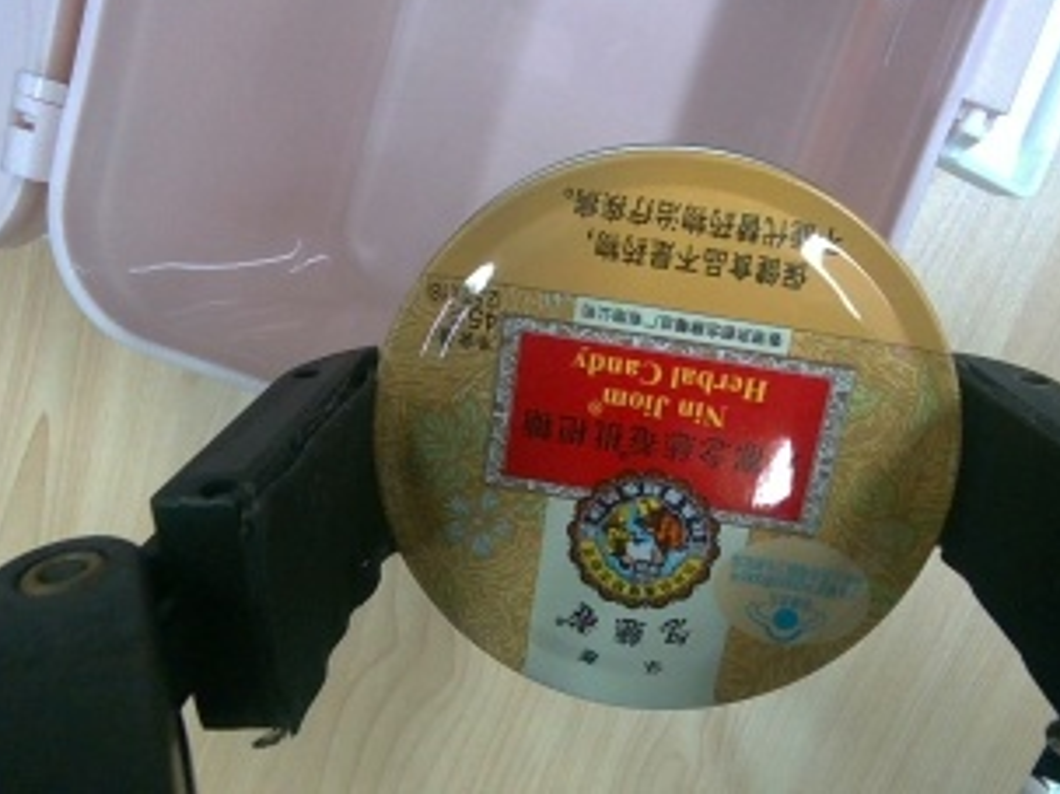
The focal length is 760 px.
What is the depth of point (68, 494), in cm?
30.1
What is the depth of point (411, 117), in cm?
25.8
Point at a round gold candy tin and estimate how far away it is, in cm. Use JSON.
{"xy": [666, 400], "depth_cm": 8.5}
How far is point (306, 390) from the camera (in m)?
0.086
